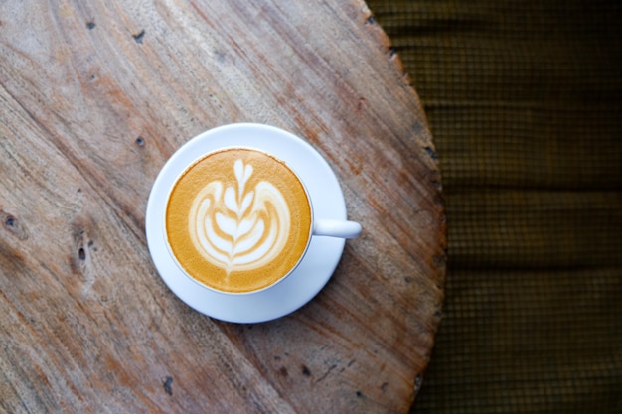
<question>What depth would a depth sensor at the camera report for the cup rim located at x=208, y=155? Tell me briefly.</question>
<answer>About 0.678 metres from the camera.</answer>
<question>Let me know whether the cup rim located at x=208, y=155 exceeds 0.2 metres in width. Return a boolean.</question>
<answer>False</answer>
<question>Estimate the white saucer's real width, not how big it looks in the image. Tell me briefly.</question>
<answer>0.148 metres, roughly.</answer>
